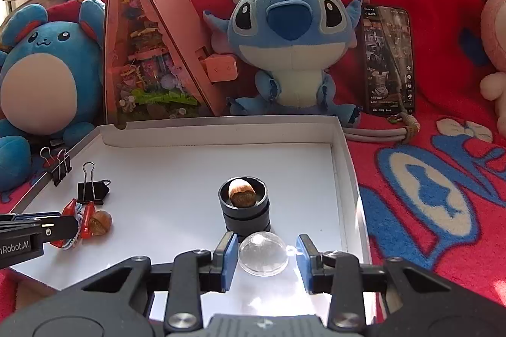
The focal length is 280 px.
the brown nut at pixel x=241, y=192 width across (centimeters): 1.7
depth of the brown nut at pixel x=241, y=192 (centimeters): 18.3
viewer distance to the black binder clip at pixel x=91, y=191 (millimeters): 237
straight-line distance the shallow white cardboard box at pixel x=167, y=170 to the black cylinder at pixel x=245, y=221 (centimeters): 13.4
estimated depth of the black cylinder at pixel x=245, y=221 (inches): 7.3
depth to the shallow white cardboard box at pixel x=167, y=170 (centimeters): 28.0
